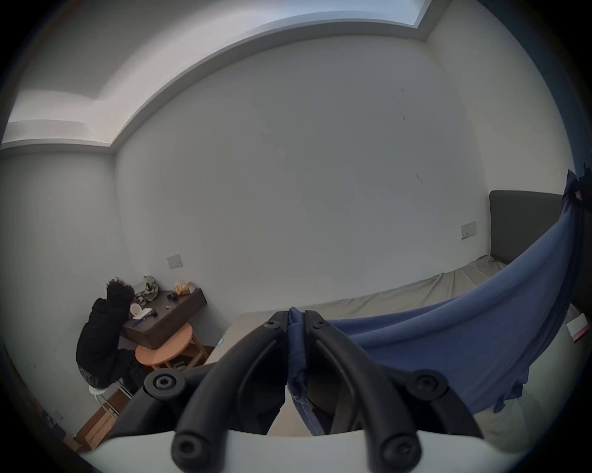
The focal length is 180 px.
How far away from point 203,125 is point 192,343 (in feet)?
4.923

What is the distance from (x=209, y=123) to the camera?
0.923 metres

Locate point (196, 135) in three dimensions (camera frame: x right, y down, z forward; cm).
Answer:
(-68.3, -70.4, 94.7)

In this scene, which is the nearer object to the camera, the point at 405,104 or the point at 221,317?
the point at 405,104

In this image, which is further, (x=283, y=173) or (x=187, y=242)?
(x=187, y=242)

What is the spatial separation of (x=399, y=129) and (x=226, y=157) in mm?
1067

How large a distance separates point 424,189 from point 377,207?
33.8 cm

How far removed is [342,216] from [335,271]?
33.0cm

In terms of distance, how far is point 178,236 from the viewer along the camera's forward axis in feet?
3.682

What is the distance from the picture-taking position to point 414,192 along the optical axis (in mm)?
856

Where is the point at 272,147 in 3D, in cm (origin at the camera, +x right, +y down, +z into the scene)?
(-13.8, -51.2, 91.5)

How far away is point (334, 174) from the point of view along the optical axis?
0.903 metres

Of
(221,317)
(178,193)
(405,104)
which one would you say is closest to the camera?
(405,104)

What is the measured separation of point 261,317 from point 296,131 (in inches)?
46.43

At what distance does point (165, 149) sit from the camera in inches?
39.25

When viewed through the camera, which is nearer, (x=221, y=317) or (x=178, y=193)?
(x=178, y=193)

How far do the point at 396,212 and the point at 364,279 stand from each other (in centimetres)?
44.4

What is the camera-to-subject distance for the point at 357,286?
101.5 cm

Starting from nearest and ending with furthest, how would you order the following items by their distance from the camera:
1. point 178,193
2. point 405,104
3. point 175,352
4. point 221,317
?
point 175,352 < point 405,104 < point 178,193 < point 221,317

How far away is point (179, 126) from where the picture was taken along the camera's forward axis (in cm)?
94.6

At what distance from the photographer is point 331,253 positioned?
995 millimetres

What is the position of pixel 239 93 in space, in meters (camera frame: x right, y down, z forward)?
(-0.375, -0.950, 0.857)

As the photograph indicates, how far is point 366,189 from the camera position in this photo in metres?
0.896
